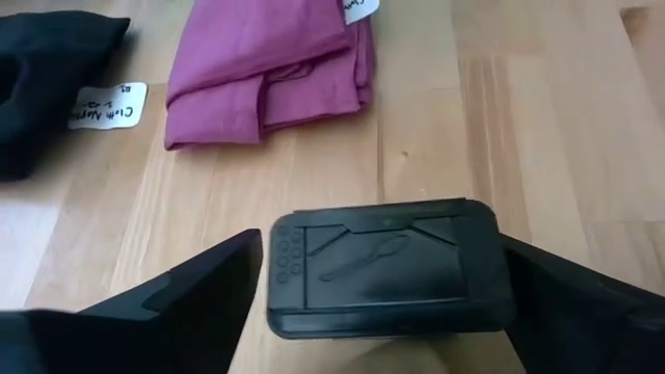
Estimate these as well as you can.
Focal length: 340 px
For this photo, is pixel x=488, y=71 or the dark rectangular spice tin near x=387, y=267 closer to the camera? That would be the dark rectangular spice tin near x=387, y=267.
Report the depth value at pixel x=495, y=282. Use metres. The camera is 0.075 metres from pixel x=495, y=282.
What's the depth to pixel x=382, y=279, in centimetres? Maybe 7.8 centimetres.
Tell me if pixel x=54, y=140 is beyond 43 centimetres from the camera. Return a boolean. false
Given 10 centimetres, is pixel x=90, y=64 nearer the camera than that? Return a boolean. false
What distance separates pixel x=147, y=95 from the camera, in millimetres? It's about 225 millimetres away.
